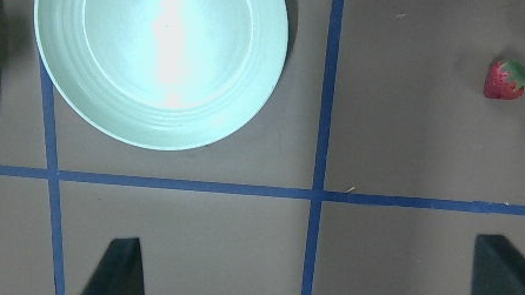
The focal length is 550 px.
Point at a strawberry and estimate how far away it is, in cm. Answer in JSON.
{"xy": [507, 80], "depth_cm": 41.6}
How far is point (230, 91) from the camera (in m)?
0.447
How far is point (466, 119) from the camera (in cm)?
45.8
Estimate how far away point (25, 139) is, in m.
0.481
